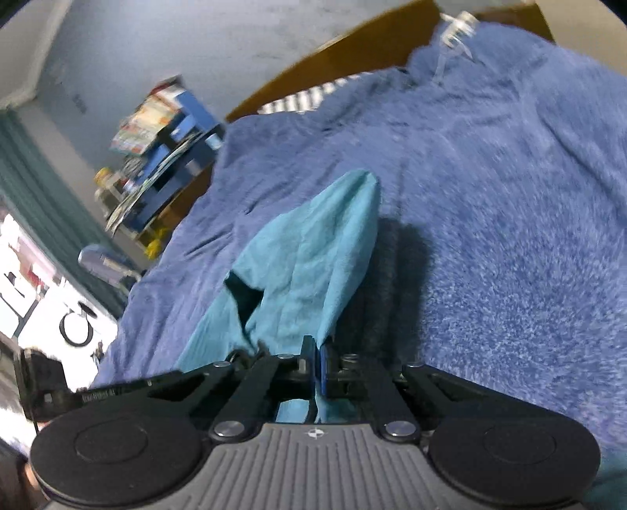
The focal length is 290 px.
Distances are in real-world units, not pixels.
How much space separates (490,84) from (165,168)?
1.625 m

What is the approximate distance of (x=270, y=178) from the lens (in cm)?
100.4

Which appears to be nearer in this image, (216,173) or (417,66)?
(417,66)

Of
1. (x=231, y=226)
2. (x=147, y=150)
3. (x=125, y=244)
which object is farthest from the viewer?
(x=125, y=244)

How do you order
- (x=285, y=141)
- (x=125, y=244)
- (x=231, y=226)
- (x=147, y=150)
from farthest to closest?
(x=125, y=244) > (x=147, y=150) > (x=285, y=141) > (x=231, y=226)

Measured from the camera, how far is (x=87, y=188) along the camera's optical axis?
2.194m

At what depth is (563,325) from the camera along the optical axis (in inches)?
5.10

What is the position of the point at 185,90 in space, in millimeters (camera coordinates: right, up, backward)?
(-940, 1275, -1634)

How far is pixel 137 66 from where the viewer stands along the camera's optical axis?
1458 mm

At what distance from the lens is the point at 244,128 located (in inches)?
56.24

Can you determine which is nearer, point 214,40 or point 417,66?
point 417,66

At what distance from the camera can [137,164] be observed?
1.906 metres

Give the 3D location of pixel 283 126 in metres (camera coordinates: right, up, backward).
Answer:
(-0.170, 0.721, -1.345)

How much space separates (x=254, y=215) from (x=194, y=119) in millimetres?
1374

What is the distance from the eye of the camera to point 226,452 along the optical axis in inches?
1.62

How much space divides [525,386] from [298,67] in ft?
5.950

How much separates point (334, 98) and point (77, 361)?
432.2 cm

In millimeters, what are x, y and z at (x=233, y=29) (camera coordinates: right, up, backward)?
(-525, 1493, -1296)

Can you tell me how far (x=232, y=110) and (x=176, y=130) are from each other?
1.360 ft

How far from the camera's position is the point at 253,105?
5.376ft

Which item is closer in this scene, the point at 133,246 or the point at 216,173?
the point at 216,173

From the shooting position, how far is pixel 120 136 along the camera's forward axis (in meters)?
1.702

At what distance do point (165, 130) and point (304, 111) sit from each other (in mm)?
901
